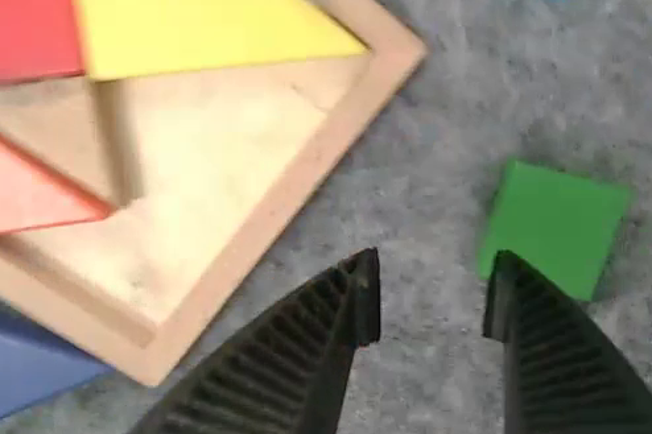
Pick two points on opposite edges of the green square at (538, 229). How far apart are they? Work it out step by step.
Actual size ≈ 3.7 cm
Edges: (488, 216), (611, 248)
Size in the image = sqrt((611 - 488)^2 + (248 - 216)^2) = 127 px
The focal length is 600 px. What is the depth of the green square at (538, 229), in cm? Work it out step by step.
Depth = focal length * actual size / size in the image = 600 * 3.7 / 127 = 17.5 cm
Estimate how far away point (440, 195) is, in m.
0.17
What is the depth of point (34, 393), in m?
0.17
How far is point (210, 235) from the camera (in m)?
0.17
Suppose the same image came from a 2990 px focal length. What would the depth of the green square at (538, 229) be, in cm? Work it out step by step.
Depth = focal length * actual size / size in the image = 2990 * 3.7 / 127 = 87.1 cm
